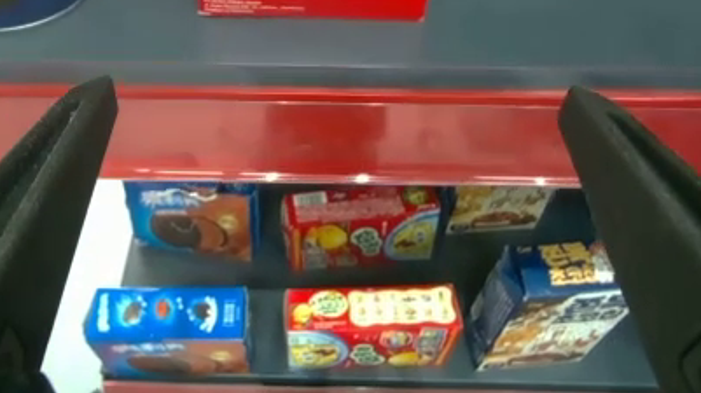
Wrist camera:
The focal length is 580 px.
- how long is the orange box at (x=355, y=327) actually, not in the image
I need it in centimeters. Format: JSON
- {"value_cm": 14.7}
